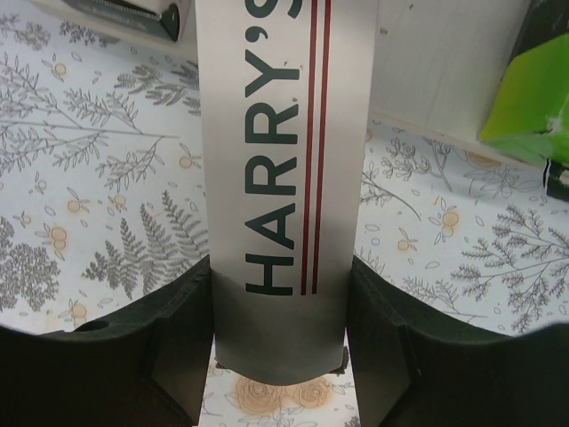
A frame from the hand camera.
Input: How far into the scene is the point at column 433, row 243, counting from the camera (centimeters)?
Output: 27.4 cm
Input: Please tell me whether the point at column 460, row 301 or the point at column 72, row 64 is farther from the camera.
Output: the point at column 460, row 301
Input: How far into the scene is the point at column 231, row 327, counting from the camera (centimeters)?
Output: 12.7 cm
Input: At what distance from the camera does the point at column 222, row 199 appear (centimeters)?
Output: 11.4 cm
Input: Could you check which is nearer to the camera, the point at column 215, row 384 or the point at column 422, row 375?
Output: the point at column 422, row 375
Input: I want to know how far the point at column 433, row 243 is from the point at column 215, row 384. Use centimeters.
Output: 20.5 cm
